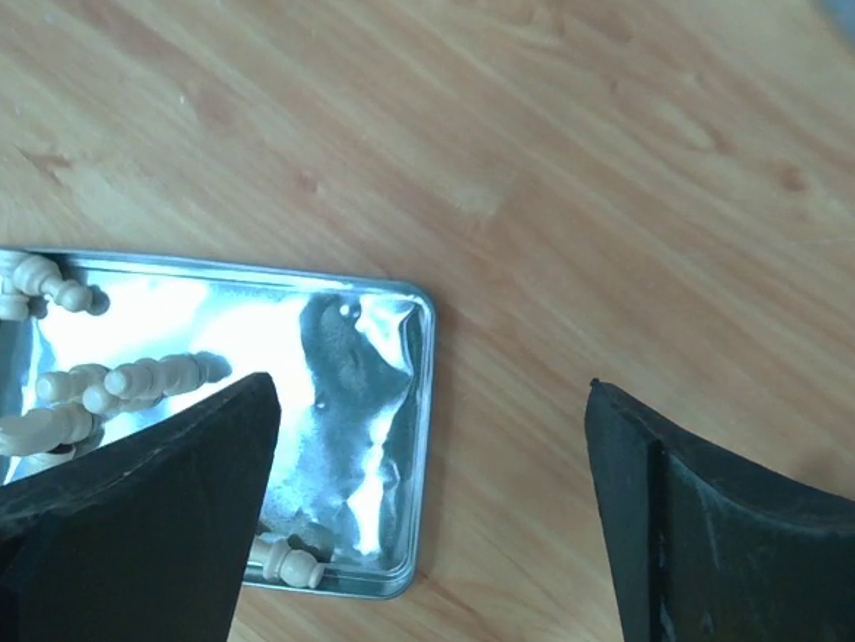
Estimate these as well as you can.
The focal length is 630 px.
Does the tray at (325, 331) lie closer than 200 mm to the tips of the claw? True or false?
true
